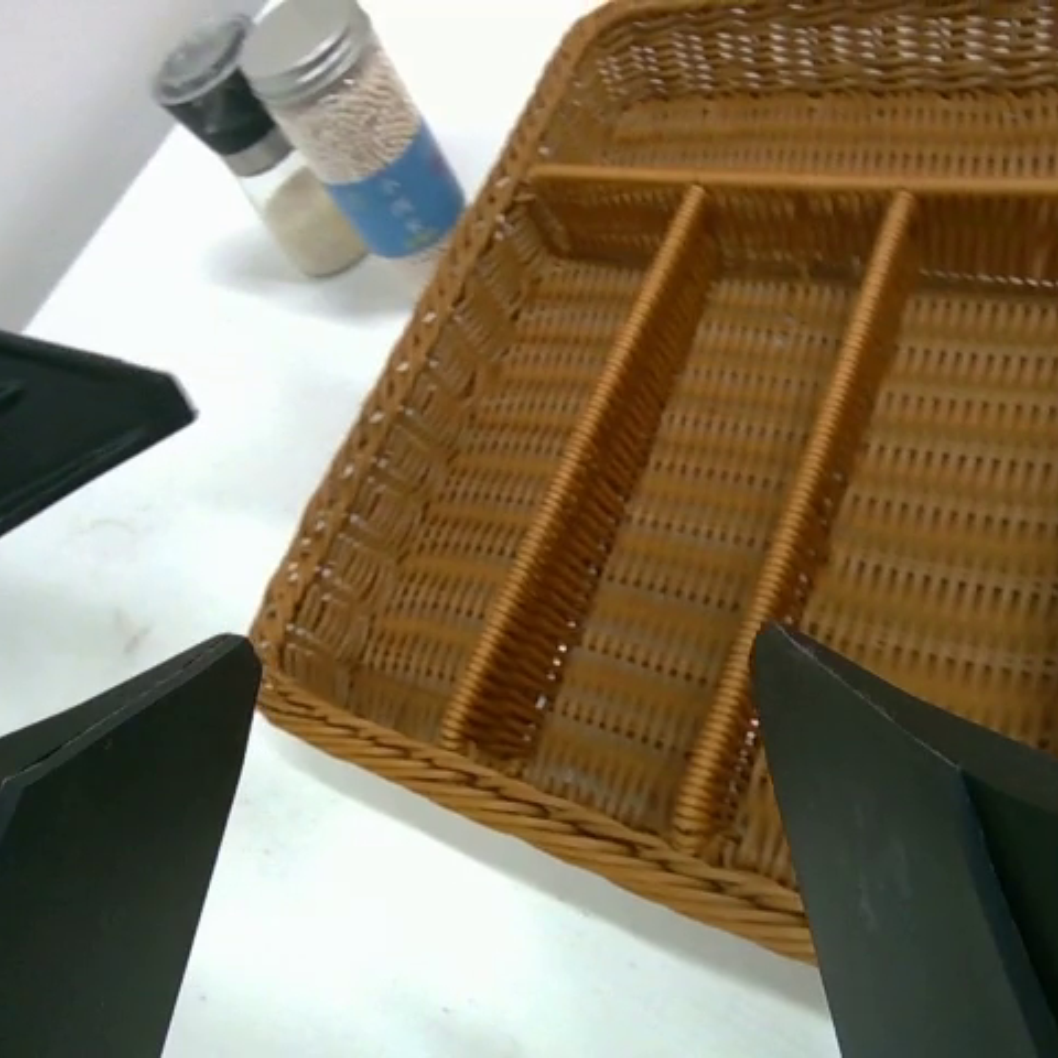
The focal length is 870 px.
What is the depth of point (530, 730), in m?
0.332
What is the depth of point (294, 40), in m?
0.362
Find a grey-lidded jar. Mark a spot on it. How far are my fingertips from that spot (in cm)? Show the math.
Where the fingertips would meet: pixel (501, 649), depth: about 14.9 cm
Grey-lidded jar: pixel (318, 67), depth: about 35.5 cm
Ahead = object depth - fingertip depth = 35.5 - 14.9 = 20.6 cm
Right of the fingertips: about -8.3 cm
Down from the fingertips: about -21.3 cm
Distance = sqrt(ahead^2 + right^2 + down^2) = sqrt(20.6^2 + (-8.3)^2 + (-21.3)^2) = 30.8 cm
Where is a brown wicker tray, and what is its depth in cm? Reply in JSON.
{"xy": [818, 325], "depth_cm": 37.2}
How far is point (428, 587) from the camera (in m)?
0.387
